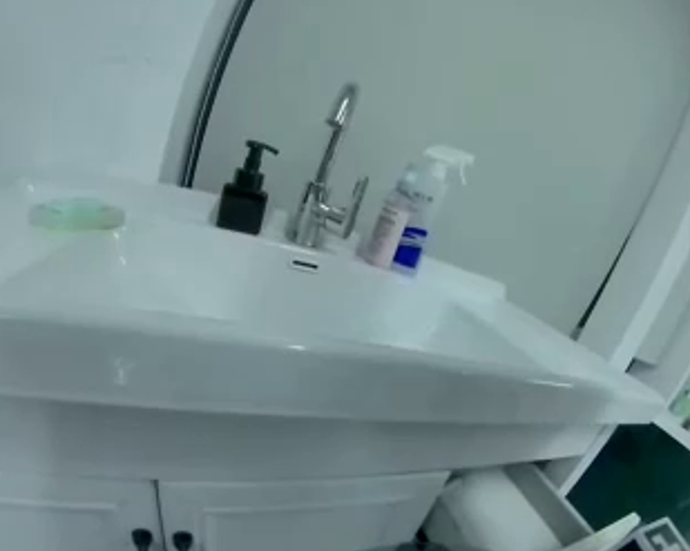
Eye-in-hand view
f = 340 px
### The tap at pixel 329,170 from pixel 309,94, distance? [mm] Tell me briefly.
Taking depth into account, the tap at pixel 329,170 and pixel 309,94 are 311 mm apart.

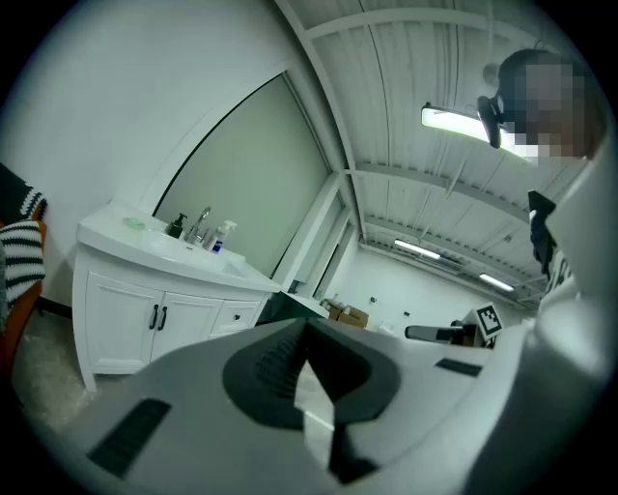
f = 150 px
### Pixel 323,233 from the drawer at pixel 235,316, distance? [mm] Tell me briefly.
Taking depth into account, pixel 323,233 and the drawer at pixel 235,316 are 2335 mm apart.

